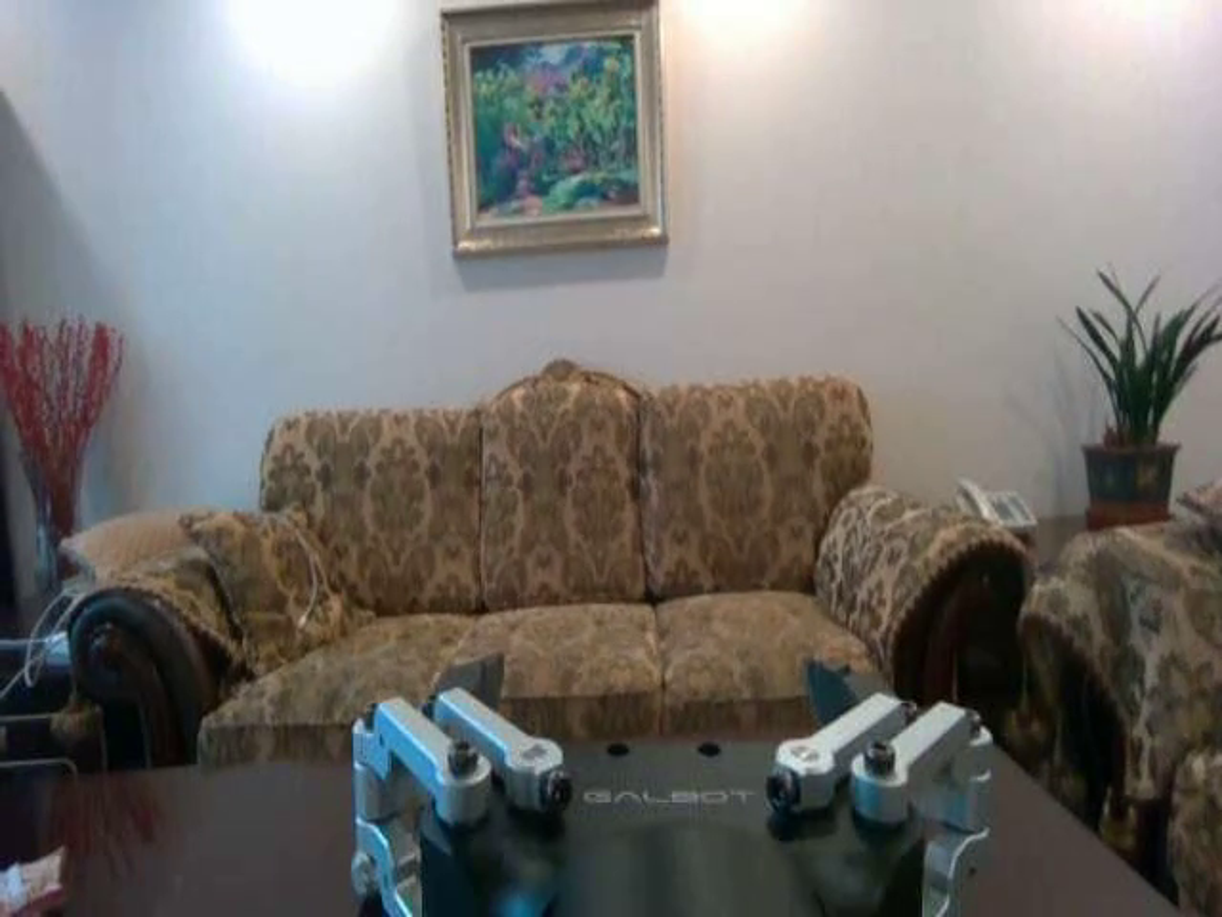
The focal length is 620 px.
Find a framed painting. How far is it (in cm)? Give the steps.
Position in the image: (554, 85)
Edges: (449, 131), (661, 121)
Span in pixels = sqrt((661 - 449)^2 + (131 - 121)^2) = 212 px
Real span ≈ 76.6 cm
Distance = focal length * real span / span in pixels = 620 * 76.6 / 212 = 224.0 cm
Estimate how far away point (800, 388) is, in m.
2.012
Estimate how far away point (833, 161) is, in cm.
221.6
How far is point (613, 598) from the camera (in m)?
1.961
